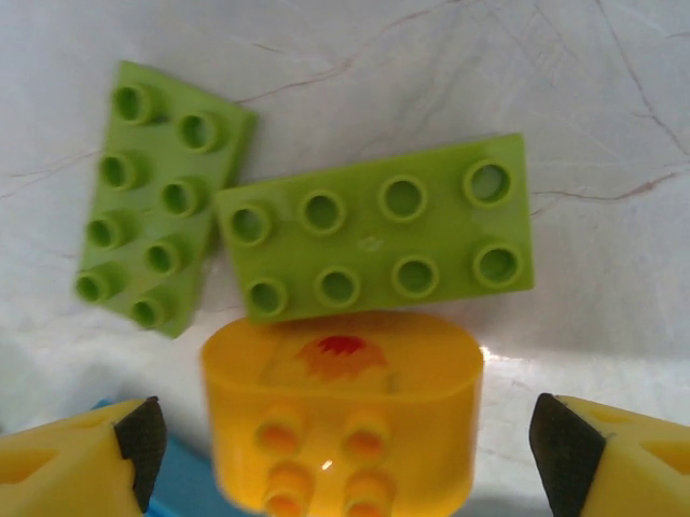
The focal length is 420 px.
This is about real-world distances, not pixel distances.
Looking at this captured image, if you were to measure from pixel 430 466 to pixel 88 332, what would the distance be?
4.24 inches

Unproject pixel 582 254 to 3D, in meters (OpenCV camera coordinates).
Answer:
(0.058, -0.001, 0.101)

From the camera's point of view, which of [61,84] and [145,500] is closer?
[145,500]

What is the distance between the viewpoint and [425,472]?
0.082 meters

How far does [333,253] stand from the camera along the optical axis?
0.089 meters

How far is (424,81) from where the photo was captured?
95 millimetres

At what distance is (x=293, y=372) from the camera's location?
85mm

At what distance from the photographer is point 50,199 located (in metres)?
0.118

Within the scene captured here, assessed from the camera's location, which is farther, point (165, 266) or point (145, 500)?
point (165, 266)

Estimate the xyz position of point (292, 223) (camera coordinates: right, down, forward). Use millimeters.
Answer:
(-10, -8, 89)

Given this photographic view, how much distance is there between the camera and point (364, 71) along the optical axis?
96 mm

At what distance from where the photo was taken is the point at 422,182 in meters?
0.082

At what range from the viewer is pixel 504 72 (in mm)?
92

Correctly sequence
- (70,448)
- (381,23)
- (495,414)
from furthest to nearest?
1. (495,414)
2. (381,23)
3. (70,448)

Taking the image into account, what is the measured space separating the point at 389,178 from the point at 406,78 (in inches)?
1.15

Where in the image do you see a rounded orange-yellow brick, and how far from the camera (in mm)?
[340, 404], 79 mm

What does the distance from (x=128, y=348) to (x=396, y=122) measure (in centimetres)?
10.2

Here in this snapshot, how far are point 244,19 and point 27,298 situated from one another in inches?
4.15
